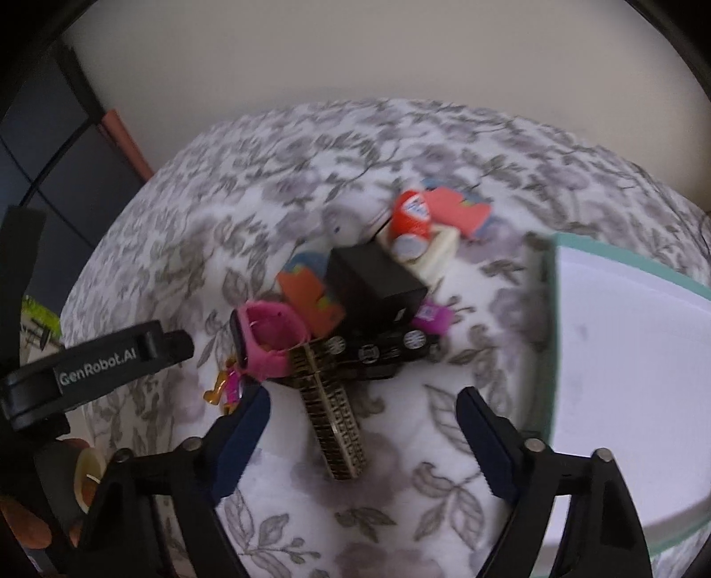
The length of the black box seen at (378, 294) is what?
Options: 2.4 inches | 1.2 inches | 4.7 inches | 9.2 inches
2.4 inches

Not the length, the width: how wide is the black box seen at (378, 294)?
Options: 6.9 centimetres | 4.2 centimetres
4.2 centimetres

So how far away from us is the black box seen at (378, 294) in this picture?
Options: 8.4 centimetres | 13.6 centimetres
13.6 centimetres

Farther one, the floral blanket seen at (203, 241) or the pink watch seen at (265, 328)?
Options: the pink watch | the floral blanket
the floral blanket

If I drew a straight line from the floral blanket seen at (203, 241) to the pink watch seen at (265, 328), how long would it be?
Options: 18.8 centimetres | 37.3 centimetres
18.8 centimetres

